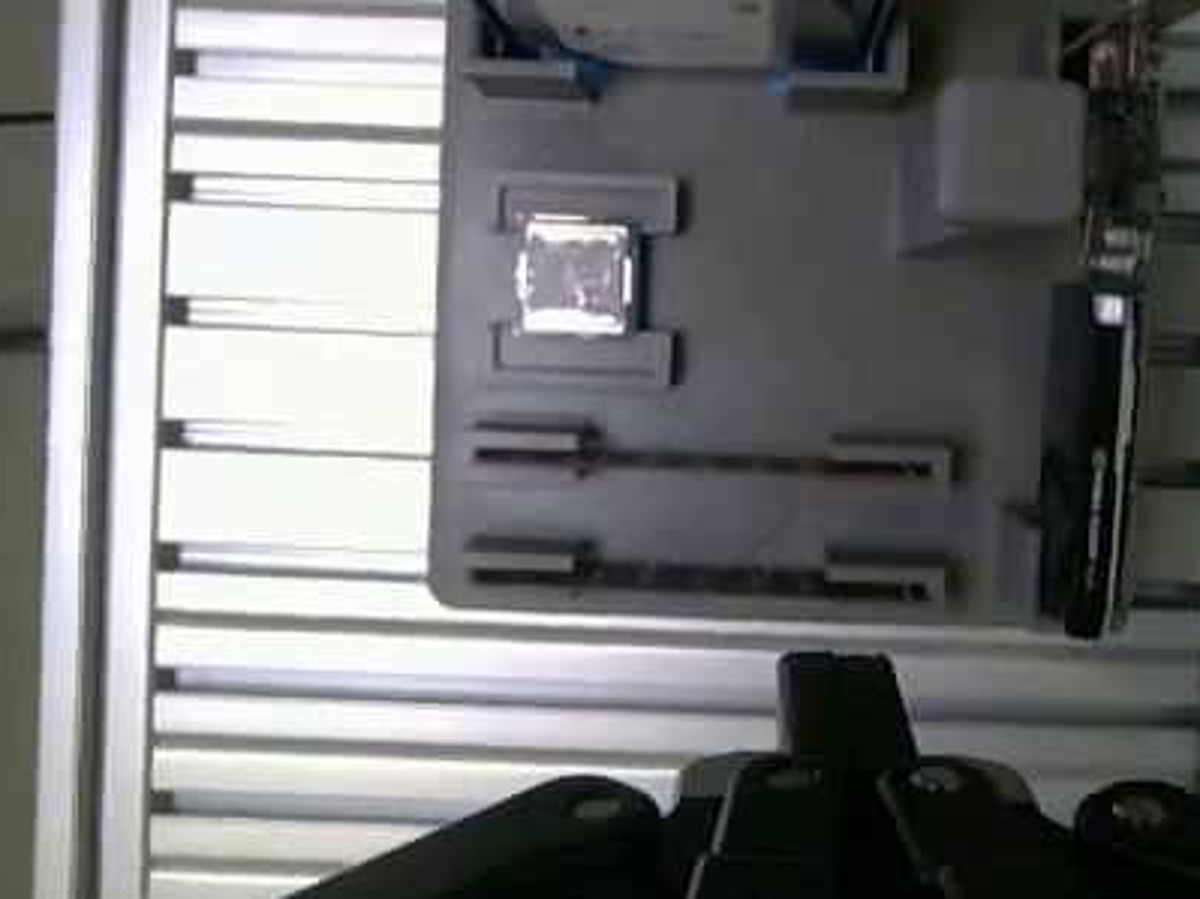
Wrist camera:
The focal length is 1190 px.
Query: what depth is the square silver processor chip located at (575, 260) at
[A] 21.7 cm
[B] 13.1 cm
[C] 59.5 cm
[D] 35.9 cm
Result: D
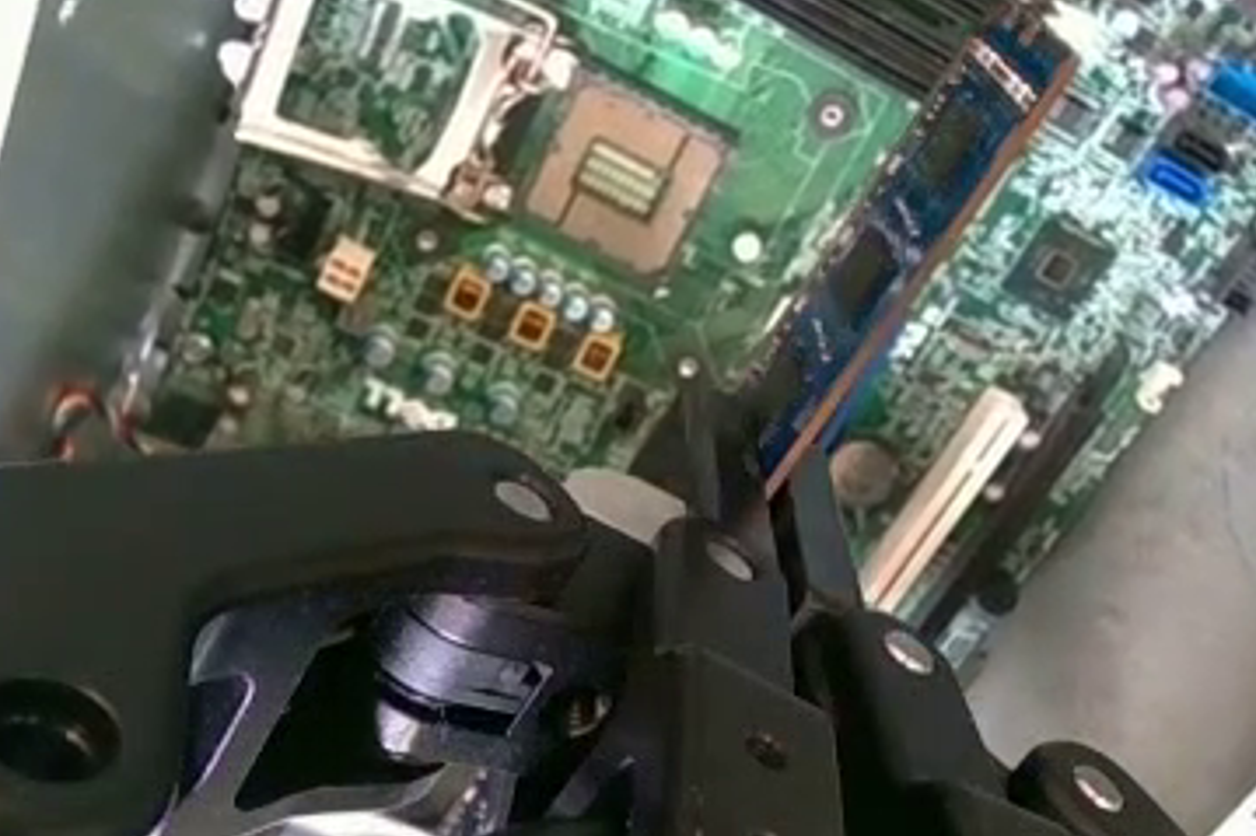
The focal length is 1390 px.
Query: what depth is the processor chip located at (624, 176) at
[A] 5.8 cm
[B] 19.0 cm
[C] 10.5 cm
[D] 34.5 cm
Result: D
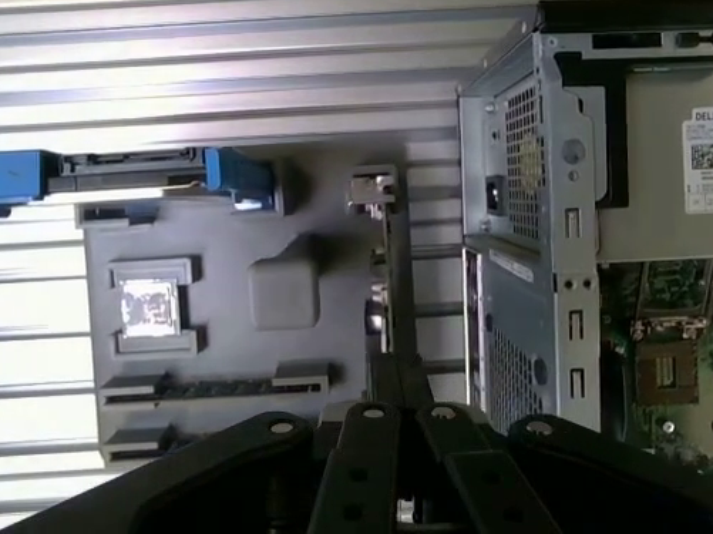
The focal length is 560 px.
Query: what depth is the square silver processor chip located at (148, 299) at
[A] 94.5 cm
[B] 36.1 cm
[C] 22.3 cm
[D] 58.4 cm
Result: B
